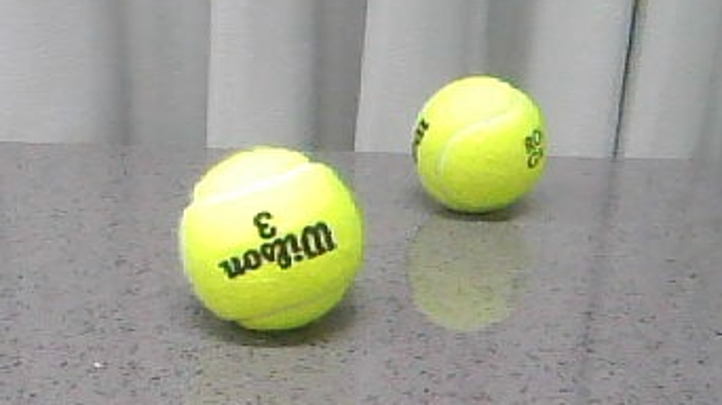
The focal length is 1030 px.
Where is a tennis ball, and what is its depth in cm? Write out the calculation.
Position in the image: (271, 241)
Edges: (178, 239), (364, 239)
Apparent size = 364 - 178 = 186 px
Actual size ≈ 7.0 cm
Depth = focal length * actual size / apparent size = 1030 * 7.0 / 186 = 38.8 cm
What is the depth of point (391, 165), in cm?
64.5
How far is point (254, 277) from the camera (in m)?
0.373
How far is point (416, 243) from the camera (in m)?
0.509
